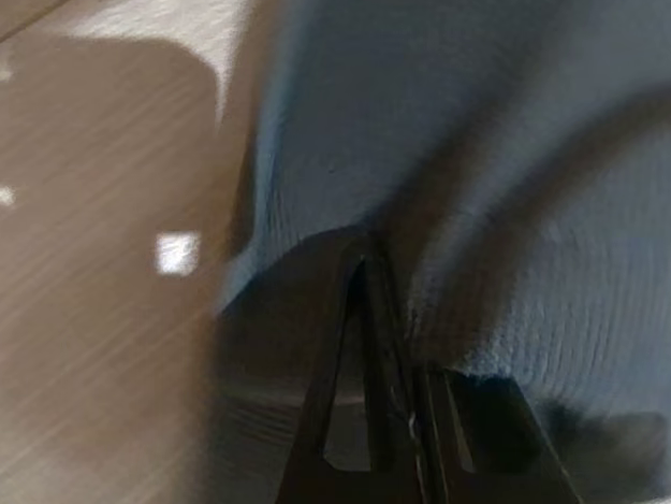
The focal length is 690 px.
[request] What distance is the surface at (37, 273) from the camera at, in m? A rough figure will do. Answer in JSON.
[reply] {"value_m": 0.17}
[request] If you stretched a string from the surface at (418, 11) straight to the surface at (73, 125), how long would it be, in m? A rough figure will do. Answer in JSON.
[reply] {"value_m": 0.09}
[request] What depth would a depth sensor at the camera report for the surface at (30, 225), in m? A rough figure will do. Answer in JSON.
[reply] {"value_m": 0.17}
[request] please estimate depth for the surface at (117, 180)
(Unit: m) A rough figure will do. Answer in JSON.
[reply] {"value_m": 0.17}
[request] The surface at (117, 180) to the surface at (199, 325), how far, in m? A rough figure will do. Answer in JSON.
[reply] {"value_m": 0.04}
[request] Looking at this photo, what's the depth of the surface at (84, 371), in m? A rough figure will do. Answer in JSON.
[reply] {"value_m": 0.17}
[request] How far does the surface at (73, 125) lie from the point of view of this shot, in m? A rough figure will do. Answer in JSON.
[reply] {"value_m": 0.17}
